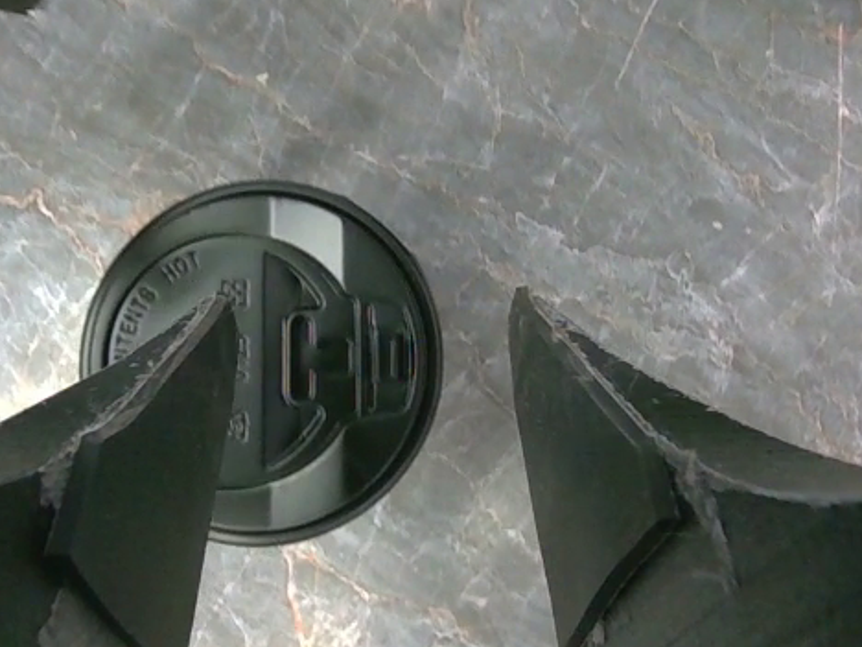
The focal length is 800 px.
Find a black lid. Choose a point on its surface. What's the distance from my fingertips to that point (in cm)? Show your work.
Where the fingertips would meet: at (370, 313), depth ~ 15.0 cm
Black lid: at (271, 244), depth ~ 19.2 cm
Forward = object depth - fingertip depth = 19.2 - 15.0 = 4.2 cm
Right of the fingertips ~ -2.4 cm
Down from the fingertips ~ -1.2 cm
Straight-line distance = sqrt(forward**2 + right**2 + down**2) = sqrt(4.2**2 + (-2.4)**2 + (-1.2)**2) = 5.0 cm
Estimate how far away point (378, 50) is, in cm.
32.8
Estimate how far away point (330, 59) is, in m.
0.33
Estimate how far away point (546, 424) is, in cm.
11.6
